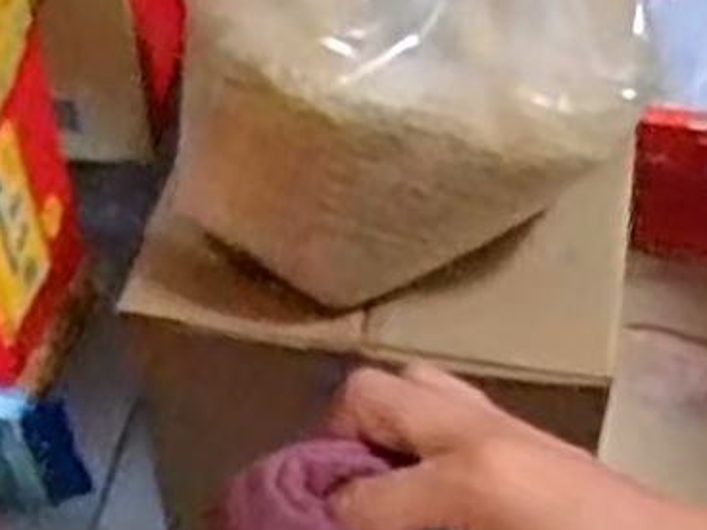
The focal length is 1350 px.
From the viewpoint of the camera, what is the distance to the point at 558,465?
411 millimetres

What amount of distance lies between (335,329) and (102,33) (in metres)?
0.23

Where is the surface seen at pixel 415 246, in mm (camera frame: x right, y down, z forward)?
(30, -9, 652)

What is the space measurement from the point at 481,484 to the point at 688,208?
1.47m

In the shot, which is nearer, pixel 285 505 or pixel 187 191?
pixel 285 505

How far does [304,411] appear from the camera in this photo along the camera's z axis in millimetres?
765

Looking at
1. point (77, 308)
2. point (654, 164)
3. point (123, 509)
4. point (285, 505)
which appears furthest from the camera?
point (654, 164)

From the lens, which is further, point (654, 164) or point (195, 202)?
point (654, 164)

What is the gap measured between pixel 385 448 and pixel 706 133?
4.423 ft

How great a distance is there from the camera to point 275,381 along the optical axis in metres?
0.76

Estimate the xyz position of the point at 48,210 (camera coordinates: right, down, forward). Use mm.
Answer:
(-154, -28, 699)

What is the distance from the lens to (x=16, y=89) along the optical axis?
2.075 ft

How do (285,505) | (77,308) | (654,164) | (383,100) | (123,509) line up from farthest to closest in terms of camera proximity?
(654,164), (123,509), (77,308), (383,100), (285,505)

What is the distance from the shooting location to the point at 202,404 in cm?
76.7

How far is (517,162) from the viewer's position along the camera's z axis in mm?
634

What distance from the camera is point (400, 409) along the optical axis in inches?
17.26

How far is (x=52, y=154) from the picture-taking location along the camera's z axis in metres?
0.69

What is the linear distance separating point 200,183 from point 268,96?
66 mm

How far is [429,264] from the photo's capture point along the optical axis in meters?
0.66

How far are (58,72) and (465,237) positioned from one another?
283 mm

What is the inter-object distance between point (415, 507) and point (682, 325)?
1552 mm

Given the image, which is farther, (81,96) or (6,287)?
(81,96)

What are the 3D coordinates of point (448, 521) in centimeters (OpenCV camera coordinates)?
(2.8, 7.6, 40.5)
